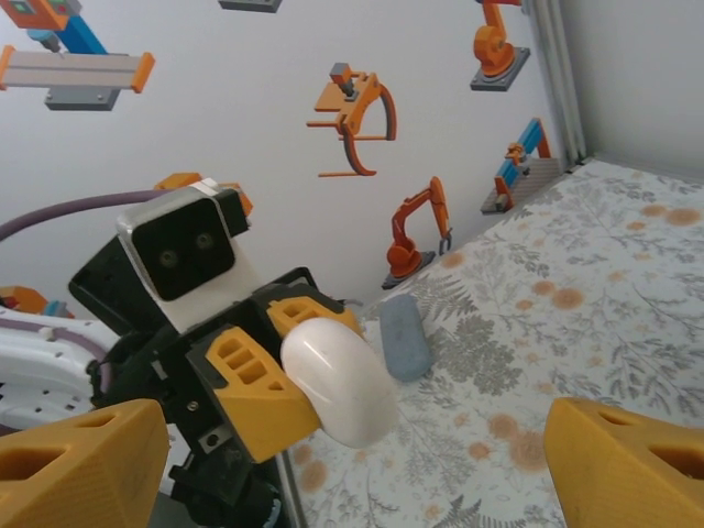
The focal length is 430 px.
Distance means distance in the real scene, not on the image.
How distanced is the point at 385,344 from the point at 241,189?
1.088ft

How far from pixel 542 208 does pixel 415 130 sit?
26.2 centimetres

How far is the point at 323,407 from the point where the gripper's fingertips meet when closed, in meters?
0.057

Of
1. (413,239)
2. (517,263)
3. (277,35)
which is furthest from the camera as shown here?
(413,239)

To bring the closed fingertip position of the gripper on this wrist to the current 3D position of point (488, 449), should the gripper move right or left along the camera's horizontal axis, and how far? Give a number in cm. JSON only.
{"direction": "right", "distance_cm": 14.8}

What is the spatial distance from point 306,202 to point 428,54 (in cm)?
31.4

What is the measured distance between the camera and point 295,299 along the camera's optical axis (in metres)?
0.209

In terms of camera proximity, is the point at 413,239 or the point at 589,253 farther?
the point at 413,239

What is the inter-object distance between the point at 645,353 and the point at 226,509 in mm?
482

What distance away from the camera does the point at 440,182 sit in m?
0.805

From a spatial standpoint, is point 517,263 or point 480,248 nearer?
point 517,263

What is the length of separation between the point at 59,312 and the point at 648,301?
2.720 feet

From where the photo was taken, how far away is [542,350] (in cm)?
53.7

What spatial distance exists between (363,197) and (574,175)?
0.389 metres

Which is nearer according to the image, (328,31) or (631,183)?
(328,31)

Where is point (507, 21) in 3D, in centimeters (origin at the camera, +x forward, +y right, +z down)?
(72.4, 26.0, -40.7)

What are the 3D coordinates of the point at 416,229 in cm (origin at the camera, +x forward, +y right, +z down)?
(82.7, 12.0, -6.4)

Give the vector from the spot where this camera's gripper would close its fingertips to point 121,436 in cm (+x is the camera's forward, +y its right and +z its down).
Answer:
(-1.6, -4.3, -0.3)

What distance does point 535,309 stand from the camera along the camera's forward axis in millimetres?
592

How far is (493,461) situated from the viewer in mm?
460

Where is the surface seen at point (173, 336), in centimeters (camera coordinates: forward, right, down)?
(21.3, -8.9, 3.6)

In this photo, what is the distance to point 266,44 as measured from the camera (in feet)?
2.036

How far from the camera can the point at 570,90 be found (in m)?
0.794

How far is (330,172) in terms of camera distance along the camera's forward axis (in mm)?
728

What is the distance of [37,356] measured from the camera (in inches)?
13.70

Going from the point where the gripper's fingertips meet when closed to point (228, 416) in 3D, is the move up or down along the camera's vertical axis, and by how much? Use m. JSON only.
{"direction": "down", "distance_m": 0.024}

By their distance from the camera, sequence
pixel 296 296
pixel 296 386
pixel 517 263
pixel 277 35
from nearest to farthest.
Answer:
pixel 296 386
pixel 296 296
pixel 277 35
pixel 517 263
